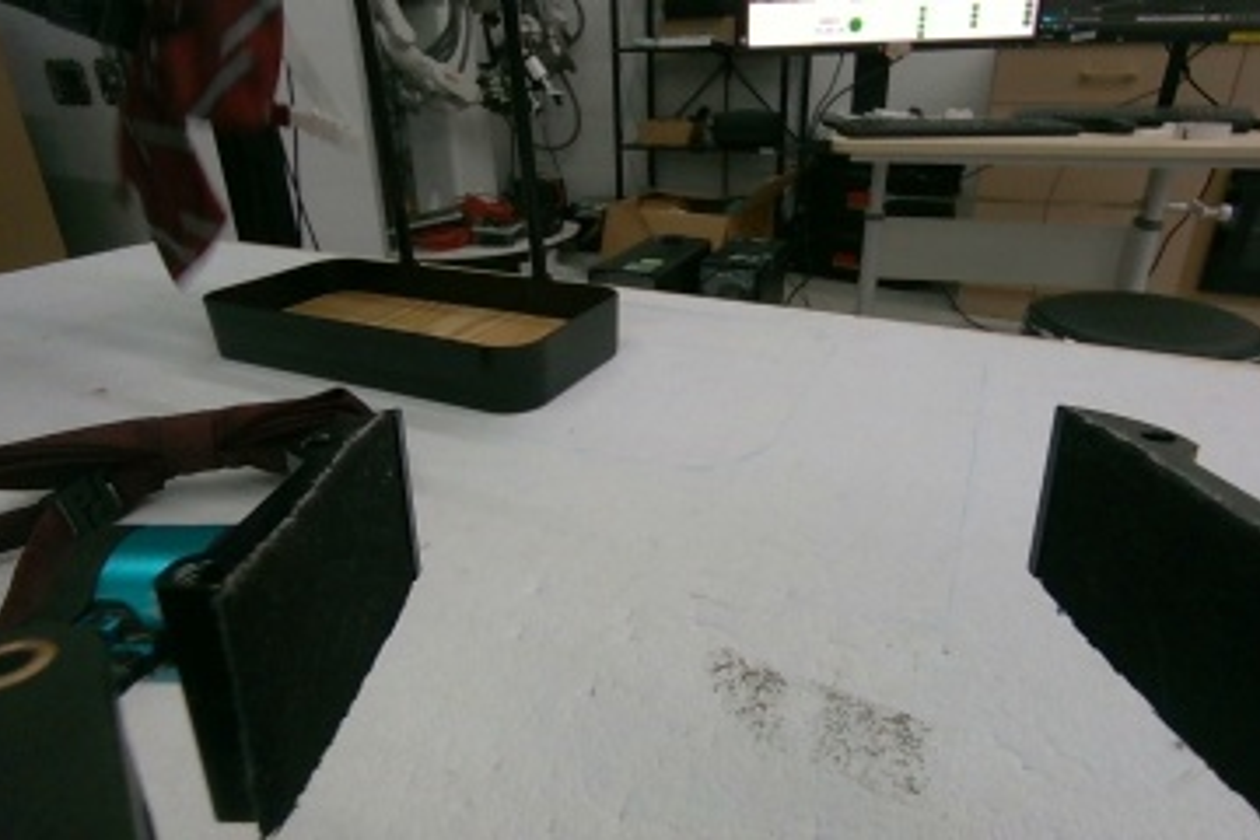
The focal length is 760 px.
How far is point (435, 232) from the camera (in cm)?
292.6
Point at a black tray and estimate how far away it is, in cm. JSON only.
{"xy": [456, 372], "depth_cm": 32.0}
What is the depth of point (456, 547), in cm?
23.5
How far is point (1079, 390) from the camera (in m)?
0.34
